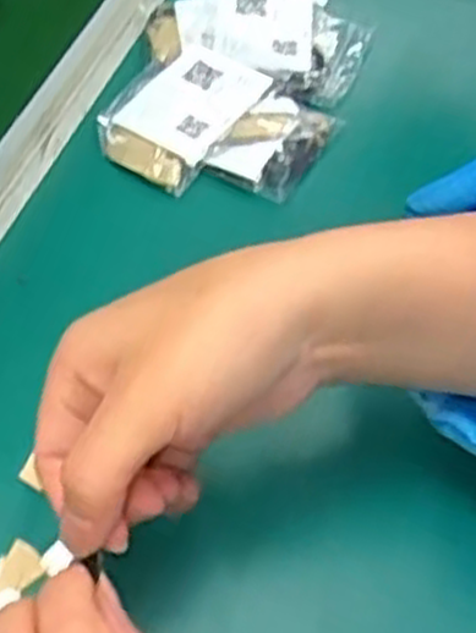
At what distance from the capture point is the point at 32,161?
1.697 feet

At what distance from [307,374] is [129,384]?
2.55 inches

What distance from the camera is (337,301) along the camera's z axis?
1.059 ft

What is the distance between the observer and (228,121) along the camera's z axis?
527 millimetres

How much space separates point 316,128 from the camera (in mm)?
543

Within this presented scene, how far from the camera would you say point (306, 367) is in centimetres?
33.3

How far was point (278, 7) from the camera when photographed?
585 millimetres

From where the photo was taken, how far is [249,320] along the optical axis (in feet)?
1.015

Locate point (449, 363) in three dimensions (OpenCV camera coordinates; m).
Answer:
(0.076, 0.016, 0.357)

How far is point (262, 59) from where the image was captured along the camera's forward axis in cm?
55.7

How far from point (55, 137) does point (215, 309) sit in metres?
0.262

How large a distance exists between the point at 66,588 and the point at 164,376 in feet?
0.224

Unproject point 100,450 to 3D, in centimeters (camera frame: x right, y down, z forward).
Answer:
(-4.4, 4.2, 30.6)

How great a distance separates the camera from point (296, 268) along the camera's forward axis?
0.322 m

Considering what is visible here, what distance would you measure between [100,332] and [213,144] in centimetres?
22.7

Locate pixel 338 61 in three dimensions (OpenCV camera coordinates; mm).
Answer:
(63, -158, 571)

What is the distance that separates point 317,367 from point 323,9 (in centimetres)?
33.2

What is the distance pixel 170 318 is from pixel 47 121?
261mm
